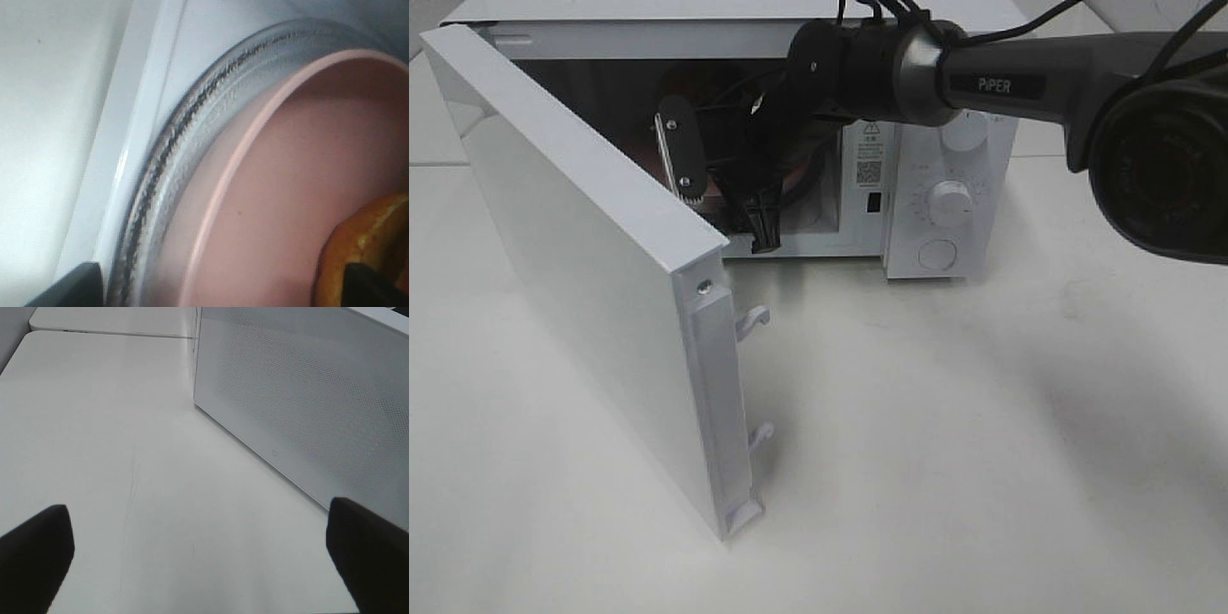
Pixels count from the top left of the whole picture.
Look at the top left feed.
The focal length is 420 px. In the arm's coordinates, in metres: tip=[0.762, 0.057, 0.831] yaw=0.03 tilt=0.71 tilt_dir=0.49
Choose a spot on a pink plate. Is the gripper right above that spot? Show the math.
Pink plate: at (292, 233)
Going straight down, the gripper lands at: (172, 270)
Gap right in the picture ≈ 0.060 m
Gap up in the picture ≈ 0.006 m
Picture right, in the arm's axes = (cos(yaw), sin(yaw)) = (cos(0.03), sin(0.03)) = (1.000, 0.030)
Picture up, in the arm's axes = (-sin(yaw), cos(yaw)) = (-0.030, 1.000)
Move = gap right * picture right + gap up * picture up = 0.060 * (1.000, 0.030) + 0.006 * (-0.030, 1.000) = (0.060, 0.008) m
Target = tip + move = (0.762, 0.057) + (0.060, 0.008) = (0.822, 0.065) m
Distance to move = sqrt(0.060^2 + 0.008^2) = 0.061 m
Lined up (within 0.02 m)? 0.061 >= 0.02, so no
